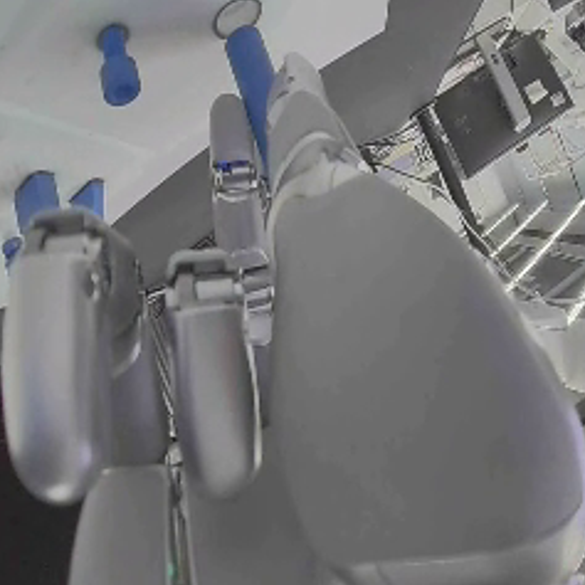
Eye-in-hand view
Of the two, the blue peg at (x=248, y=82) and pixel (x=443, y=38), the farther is pixel (x=443, y=38).
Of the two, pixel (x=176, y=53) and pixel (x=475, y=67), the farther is pixel (x=475, y=67).
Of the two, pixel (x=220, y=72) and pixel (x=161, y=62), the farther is pixel (x=220, y=72).
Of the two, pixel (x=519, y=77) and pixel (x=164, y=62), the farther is pixel (x=519, y=77).
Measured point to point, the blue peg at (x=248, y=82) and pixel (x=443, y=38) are 0.26 m apart.
